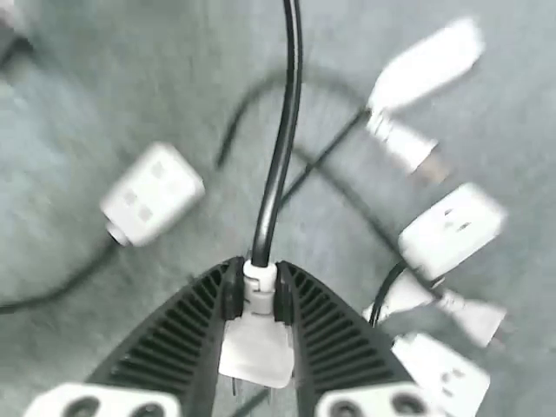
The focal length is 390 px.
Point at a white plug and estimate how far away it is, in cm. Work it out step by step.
Location: (161, 186)
Opposite edges: (110, 231), (186, 162)
Span in the image = √((186 − 110)² + (231 − 162)²) = 103 px
Actual span ≈ 5.9 cm
Depth = focal length × actual span / span in the image = 390 × 5.9 / 103 = 22.3 cm
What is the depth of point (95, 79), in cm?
23.4
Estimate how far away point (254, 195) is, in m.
0.239
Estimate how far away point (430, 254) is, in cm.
21.9
